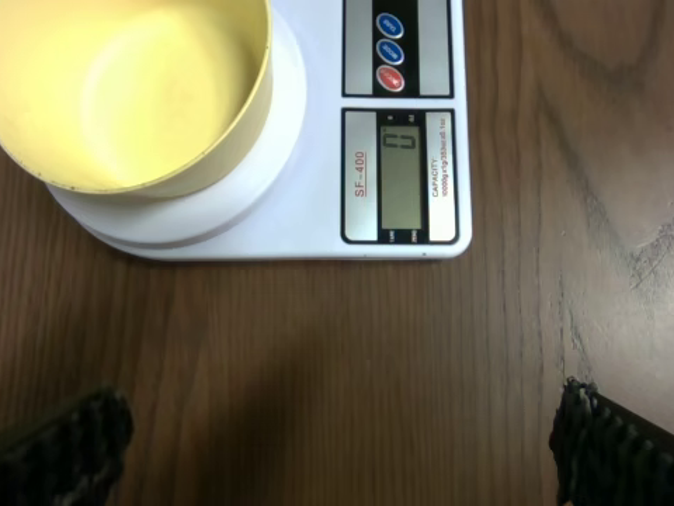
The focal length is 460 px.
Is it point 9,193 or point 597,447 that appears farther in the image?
point 9,193

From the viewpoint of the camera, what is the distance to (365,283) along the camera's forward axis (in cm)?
22.9

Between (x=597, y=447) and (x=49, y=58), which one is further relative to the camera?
(x=49, y=58)

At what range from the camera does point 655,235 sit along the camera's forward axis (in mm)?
215

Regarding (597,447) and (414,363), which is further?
(414,363)

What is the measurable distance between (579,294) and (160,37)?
9.31 inches

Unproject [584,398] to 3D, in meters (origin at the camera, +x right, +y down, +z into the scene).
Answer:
(0.049, 0.029, 0.089)

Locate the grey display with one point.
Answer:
(405, 167)

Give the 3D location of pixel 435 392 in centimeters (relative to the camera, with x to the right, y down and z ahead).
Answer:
(4.7, 6.6, 21.5)

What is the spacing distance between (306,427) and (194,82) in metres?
0.17

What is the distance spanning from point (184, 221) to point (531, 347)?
17.0cm

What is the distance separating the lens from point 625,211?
0.22 meters

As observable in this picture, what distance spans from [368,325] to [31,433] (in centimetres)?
16.6

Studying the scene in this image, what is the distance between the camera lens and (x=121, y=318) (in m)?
0.24

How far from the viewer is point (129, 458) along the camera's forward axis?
0.749ft

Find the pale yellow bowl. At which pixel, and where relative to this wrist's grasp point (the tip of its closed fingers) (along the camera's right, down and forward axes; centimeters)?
(236, 127), offset (-3.7, -7.9, 7.1)

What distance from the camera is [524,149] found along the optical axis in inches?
9.10

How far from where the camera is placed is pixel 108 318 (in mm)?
244

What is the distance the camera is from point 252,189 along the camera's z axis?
0.20 metres
